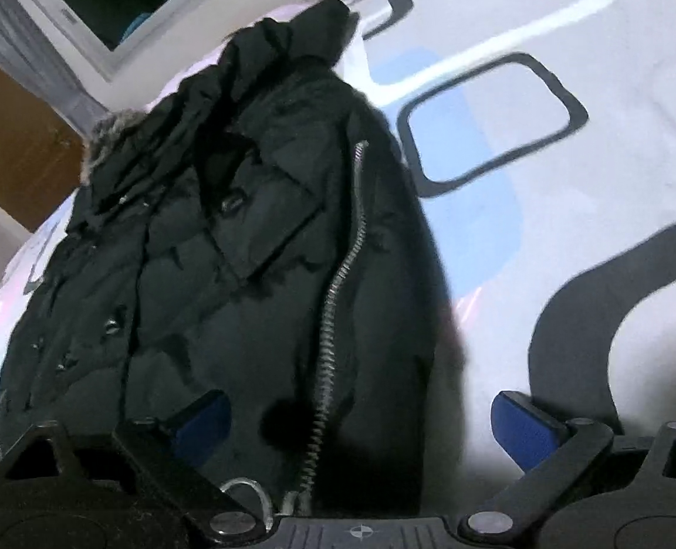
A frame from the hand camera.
Of pixel [299, 182] and pixel [46, 46], the one with the larger depth is pixel [46, 46].
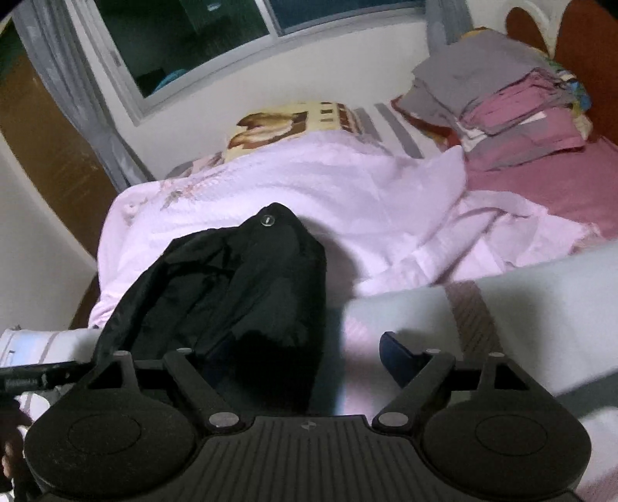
Of pixel [274, 116] and pixel [63, 183], the one with the larger depth is pixel [63, 183].
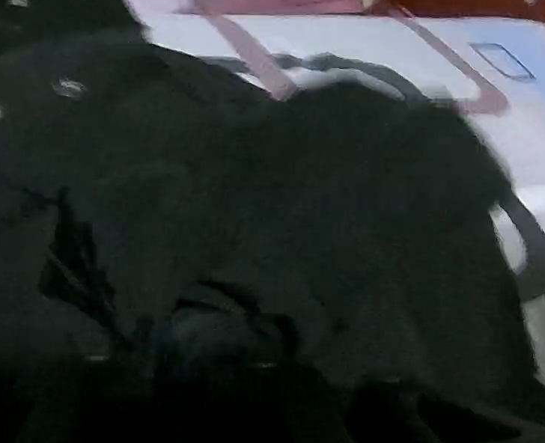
Of pixel [480, 28] and pixel [80, 106], the one with the larger depth is pixel [480, 28].
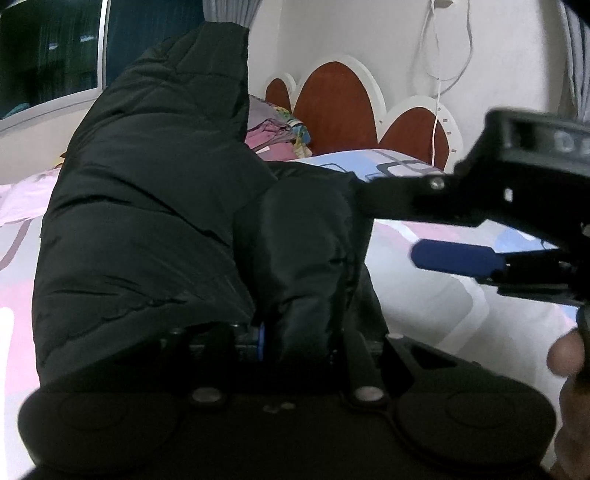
Of pixel [465, 353] and pixel [316, 61], the one with the larger depth is pixel [316, 61].
